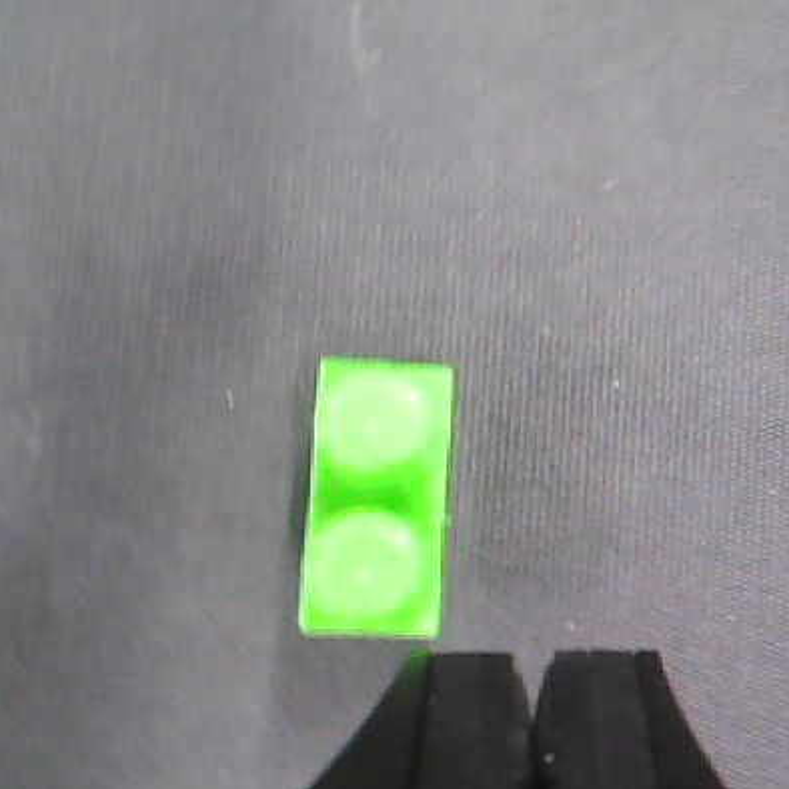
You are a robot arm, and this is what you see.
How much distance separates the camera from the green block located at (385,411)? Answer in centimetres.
About 22.3 centimetres.
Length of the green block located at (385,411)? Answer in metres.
About 0.061 metres.
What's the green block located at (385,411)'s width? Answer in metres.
Approximately 0.030 metres.
